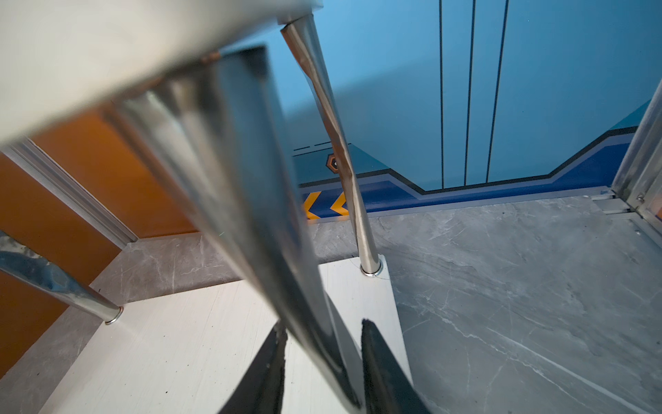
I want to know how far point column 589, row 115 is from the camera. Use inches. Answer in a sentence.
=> The camera is separated from point column 589, row 115 by 13.1 inches.
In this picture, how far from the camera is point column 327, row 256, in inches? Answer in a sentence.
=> Point column 327, row 256 sits 17.3 inches from the camera.
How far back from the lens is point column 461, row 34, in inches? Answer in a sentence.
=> The z-distance from the camera to point column 461, row 34 is 11.9 inches.
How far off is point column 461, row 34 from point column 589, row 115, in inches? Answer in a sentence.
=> In the real scene, point column 589, row 115 and point column 461, row 34 are separated by 8.8 inches, point to point.
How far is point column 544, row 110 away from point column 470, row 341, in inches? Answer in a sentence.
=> The real-world distance between point column 544, row 110 and point column 470, row 341 is approximately 12.7 inches.
